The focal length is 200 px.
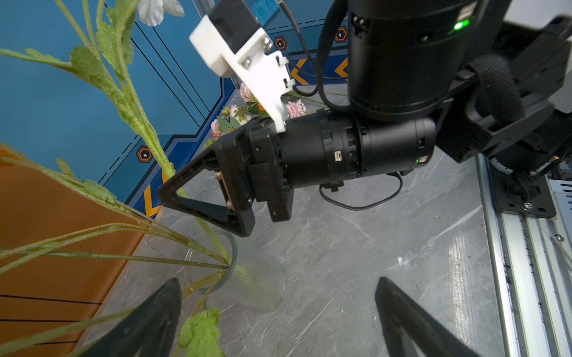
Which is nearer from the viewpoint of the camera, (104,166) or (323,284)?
(323,284)

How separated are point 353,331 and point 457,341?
32.0cm

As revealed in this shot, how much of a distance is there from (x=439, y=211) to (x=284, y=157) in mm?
372

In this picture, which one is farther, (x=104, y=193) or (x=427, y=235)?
(x=427, y=235)

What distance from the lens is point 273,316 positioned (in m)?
0.36

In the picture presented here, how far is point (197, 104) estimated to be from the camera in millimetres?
686

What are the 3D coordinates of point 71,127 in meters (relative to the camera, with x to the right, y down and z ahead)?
(-0.426, -0.090, 0.410)

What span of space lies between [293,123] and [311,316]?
1.066ft

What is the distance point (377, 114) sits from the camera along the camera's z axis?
0.12 m

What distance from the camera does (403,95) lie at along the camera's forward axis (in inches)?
4.05

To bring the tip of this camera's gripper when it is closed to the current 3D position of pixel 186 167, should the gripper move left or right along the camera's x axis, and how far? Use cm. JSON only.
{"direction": "left", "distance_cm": 6.3}

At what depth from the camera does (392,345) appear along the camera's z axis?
0.275 ft

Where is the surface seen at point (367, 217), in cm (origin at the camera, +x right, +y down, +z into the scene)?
(17.7, 7.9, 40.0)

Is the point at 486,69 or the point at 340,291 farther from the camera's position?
the point at 340,291

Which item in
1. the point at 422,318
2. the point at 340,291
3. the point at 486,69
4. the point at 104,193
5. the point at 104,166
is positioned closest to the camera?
the point at 422,318

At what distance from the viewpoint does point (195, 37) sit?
0.13 metres

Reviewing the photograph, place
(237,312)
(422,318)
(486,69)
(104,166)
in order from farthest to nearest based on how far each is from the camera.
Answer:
1. (104,166)
2. (237,312)
3. (486,69)
4. (422,318)

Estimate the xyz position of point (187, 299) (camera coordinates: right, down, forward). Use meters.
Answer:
(-0.190, 0.244, 0.418)

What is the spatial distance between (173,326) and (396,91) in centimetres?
14.6

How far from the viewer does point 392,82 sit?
0.10m

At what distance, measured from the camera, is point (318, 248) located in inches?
15.56

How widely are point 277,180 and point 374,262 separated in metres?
0.31

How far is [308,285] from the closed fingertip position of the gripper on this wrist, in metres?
0.31

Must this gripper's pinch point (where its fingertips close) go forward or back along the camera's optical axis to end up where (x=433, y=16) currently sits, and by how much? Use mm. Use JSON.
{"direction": "back", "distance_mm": 17}

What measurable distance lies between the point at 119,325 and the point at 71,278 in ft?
1.89

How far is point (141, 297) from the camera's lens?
17.68 inches

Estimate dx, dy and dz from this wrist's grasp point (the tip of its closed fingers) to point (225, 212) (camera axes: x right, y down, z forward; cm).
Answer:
(-4.0, -2.4, 5.8)
